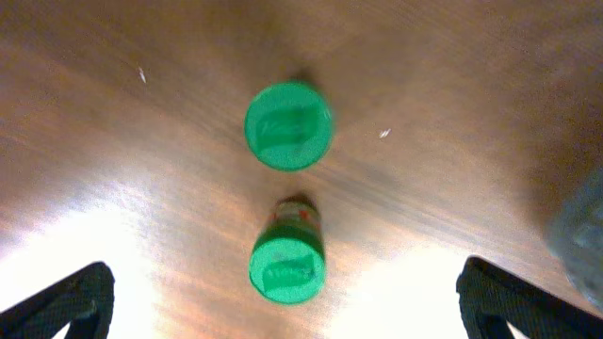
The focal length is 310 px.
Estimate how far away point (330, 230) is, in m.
0.334
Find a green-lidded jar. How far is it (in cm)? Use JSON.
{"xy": [287, 269], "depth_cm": 25.4}
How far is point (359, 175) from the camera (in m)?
0.315
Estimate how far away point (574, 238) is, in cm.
28.9
